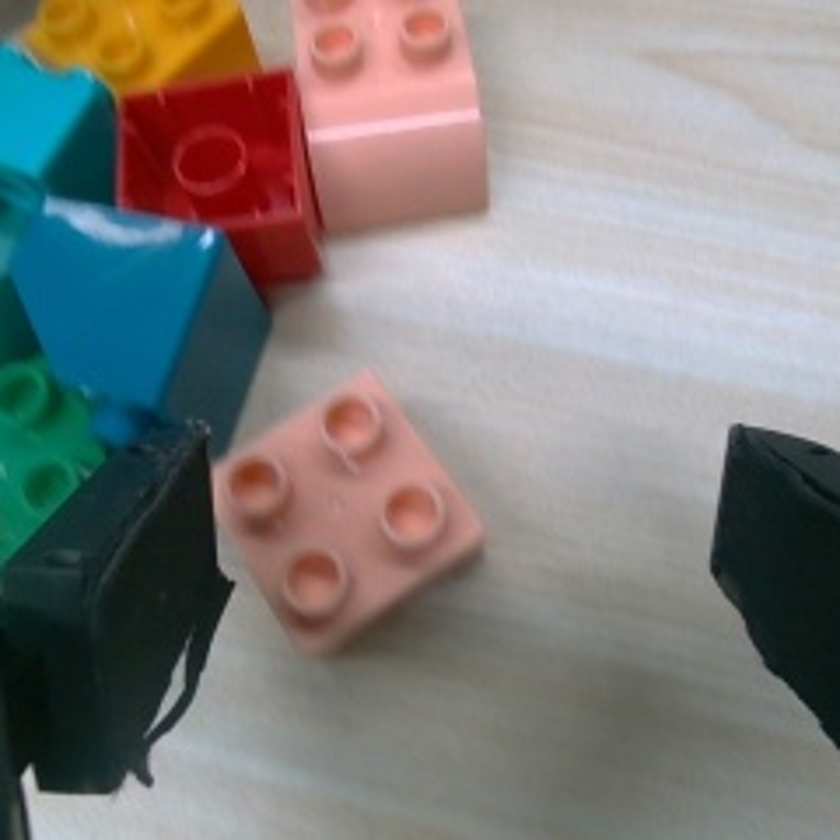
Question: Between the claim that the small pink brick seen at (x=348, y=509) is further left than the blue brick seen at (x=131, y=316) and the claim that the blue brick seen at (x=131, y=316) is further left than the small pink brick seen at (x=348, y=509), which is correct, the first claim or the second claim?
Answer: the second claim

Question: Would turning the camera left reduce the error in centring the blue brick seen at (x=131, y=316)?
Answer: yes

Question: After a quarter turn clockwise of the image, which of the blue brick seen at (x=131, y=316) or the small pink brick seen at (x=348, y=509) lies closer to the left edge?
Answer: the small pink brick

